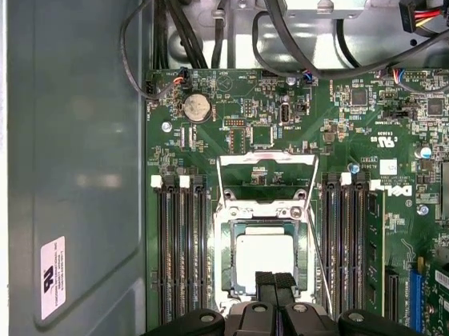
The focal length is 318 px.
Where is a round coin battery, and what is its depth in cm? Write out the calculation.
Location: (198, 107)
Edge pixels: (186, 97), (207, 118)
Apparent size = √((207 − 186)² + (118 − 97)²) = 30 px
Real size ≈ 2.2 cm
Depth = focal length × real size / apparent size = 318 × 2.2 / 30 = 23.3 cm
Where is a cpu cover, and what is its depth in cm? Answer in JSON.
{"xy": [288, 158], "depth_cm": 23.8}
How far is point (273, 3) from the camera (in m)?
0.167
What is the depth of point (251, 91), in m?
0.241
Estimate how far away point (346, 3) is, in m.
0.159
